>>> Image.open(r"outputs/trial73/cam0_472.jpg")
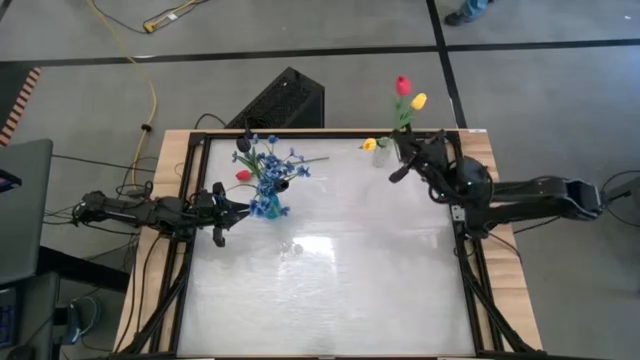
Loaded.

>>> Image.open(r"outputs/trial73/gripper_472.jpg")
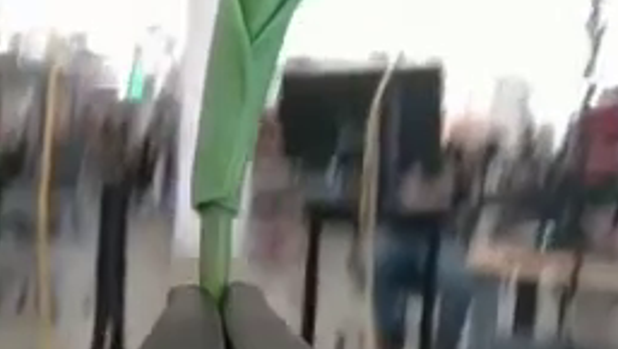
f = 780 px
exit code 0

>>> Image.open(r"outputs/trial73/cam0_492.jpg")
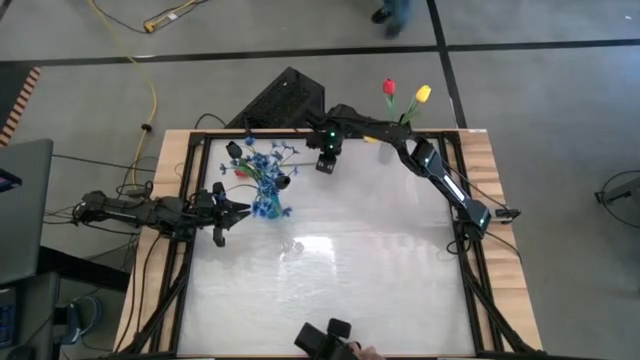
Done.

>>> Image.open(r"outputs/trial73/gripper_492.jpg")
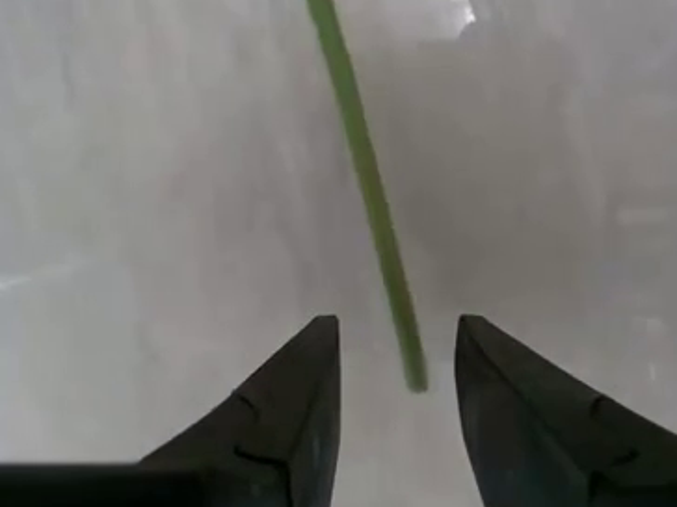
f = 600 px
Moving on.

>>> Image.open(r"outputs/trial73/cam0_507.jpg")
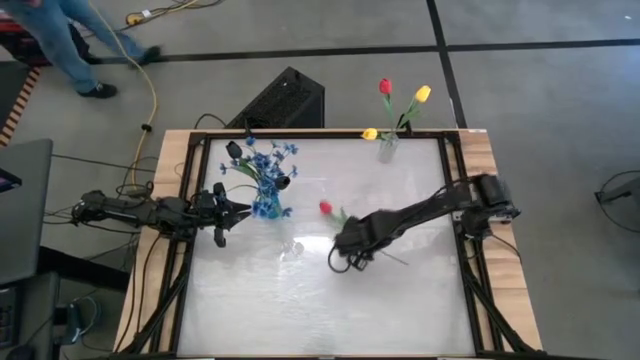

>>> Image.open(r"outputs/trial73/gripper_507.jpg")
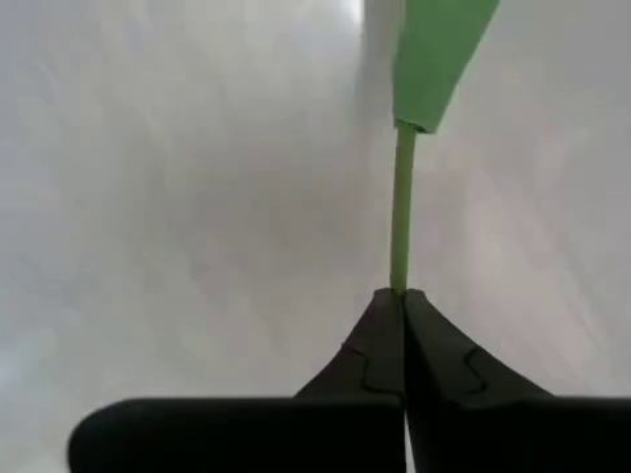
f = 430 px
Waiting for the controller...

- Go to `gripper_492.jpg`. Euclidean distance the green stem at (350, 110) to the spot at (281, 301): 0.04 m.
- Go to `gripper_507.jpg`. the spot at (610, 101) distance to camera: 0.12 m.
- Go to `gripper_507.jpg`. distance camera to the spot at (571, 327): 0.14 m.
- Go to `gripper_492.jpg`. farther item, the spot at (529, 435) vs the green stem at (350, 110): The green stem at (350, 110).
